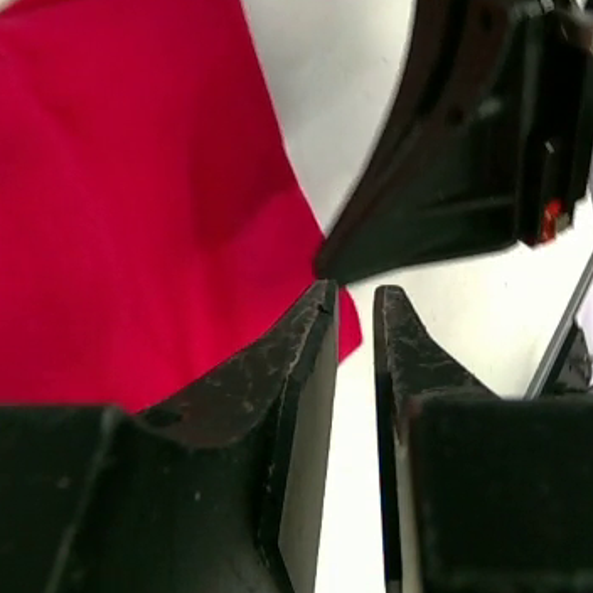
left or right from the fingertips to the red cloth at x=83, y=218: left
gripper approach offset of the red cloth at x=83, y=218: 0.068 m
